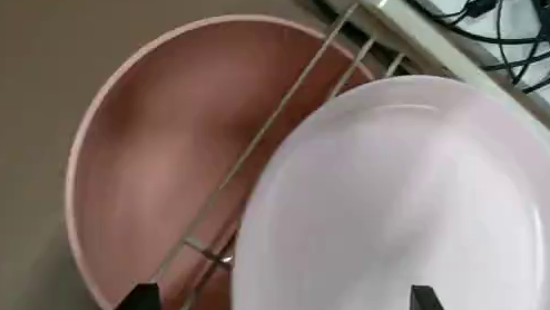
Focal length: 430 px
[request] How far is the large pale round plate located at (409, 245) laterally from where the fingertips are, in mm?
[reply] Looks like 57 mm right.
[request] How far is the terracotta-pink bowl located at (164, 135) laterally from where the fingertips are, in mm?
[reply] Looks like 98 mm left.
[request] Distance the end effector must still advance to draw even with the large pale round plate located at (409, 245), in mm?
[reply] Close to 64 mm.
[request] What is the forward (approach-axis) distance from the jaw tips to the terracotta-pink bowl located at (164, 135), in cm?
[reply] Something like 15.5 cm.
